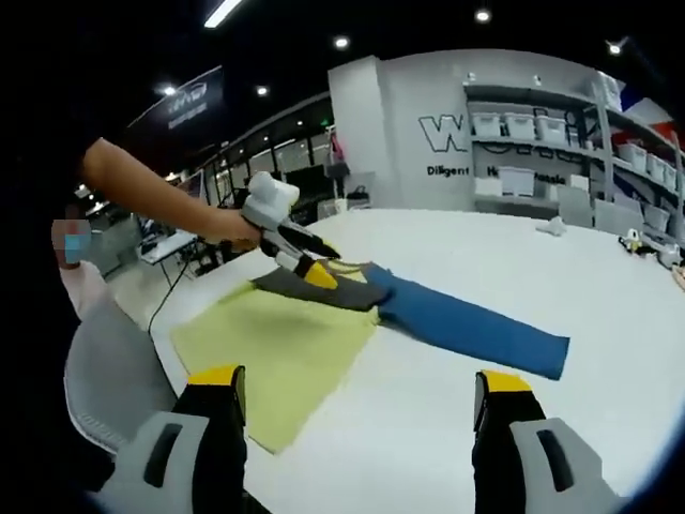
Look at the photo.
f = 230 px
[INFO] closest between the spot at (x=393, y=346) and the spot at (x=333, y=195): the spot at (x=393, y=346)
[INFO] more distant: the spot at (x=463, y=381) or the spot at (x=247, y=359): the spot at (x=247, y=359)
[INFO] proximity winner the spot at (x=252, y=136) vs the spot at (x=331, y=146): the spot at (x=331, y=146)
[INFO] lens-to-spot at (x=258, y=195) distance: 285 mm
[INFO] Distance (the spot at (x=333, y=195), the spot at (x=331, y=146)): 652 mm
